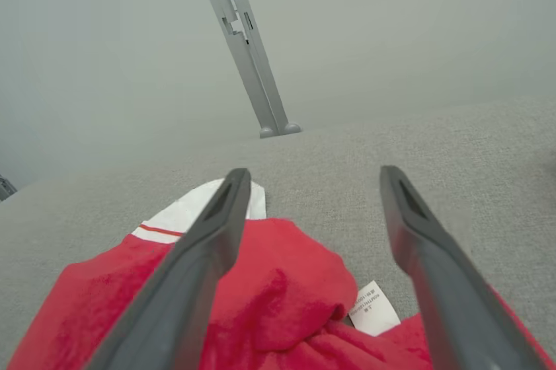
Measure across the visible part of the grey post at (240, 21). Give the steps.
True size ≈ 7.5 cm
Edges: (221, 29), (254, 17)
Size in pixels = √((254 - 221)² + (29 - 17)²) = 35 px
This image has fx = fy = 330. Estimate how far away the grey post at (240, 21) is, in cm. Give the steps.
Depth = focal length · true size / size in pixels = 330 · 7.5 / 35 = 70.7 cm
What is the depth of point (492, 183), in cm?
27.3
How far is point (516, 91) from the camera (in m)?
0.65
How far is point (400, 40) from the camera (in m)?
0.64
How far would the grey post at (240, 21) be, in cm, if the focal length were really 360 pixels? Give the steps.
Depth = focal length · true size / size in pixels = 360 · 7.5 / 35 = 77.1 cm
